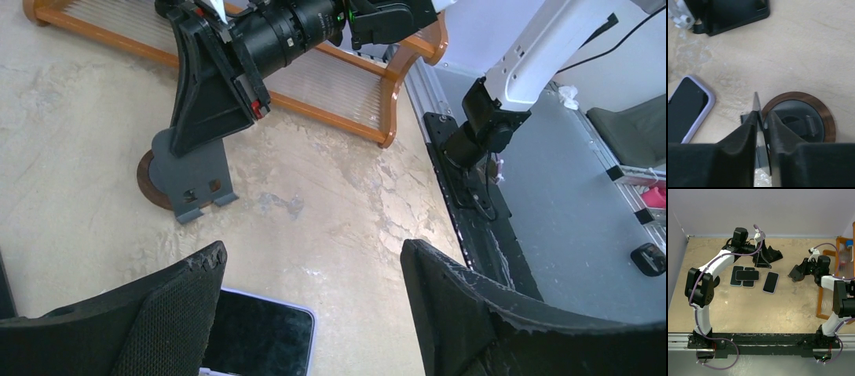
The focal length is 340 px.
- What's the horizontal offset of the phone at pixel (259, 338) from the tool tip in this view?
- left 6.7 centimetres
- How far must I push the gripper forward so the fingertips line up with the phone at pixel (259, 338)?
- 3.0 centimetres
